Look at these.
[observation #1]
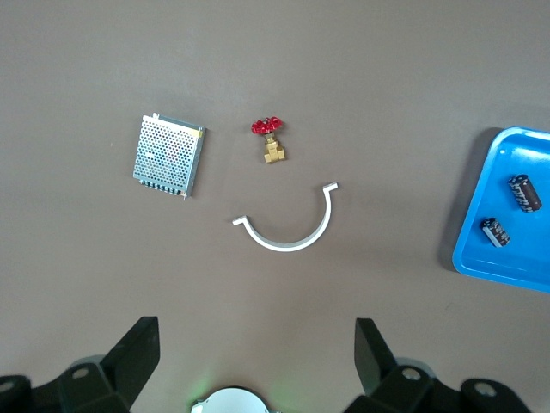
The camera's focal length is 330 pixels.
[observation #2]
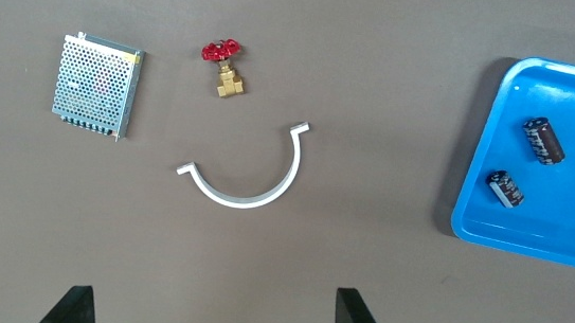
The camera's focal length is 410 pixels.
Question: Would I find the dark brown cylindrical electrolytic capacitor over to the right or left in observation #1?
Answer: Right.

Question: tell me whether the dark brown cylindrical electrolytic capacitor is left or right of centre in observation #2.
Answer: Right.

